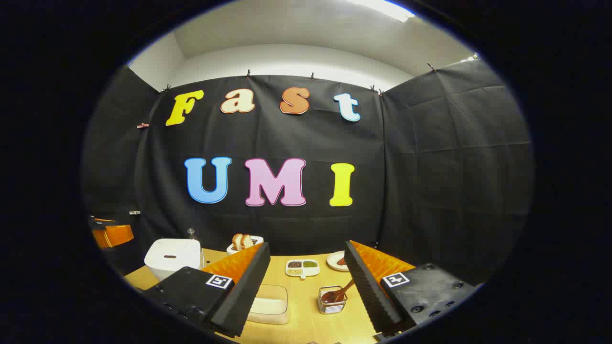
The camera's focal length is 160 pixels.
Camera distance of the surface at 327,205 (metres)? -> 0.937 m
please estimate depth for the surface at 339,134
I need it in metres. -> 1.017 m
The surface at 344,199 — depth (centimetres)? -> 97.1 cm
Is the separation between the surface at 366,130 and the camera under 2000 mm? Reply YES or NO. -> YES
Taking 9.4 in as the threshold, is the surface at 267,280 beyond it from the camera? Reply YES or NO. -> YES
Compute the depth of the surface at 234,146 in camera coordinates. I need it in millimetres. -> 833 mm
